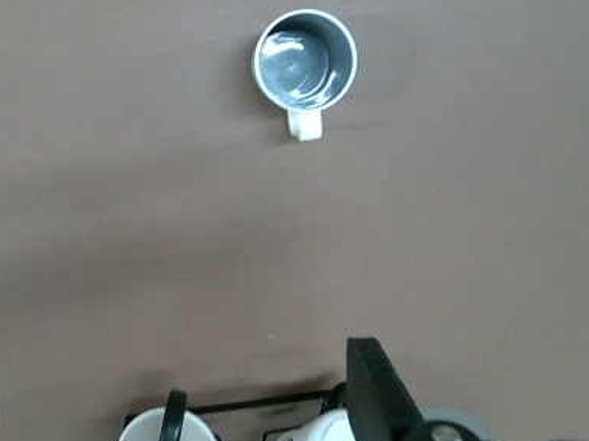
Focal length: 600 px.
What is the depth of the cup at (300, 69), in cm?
54.3
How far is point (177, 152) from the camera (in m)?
0.590
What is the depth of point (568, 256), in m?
0.594
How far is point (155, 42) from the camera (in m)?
0.580
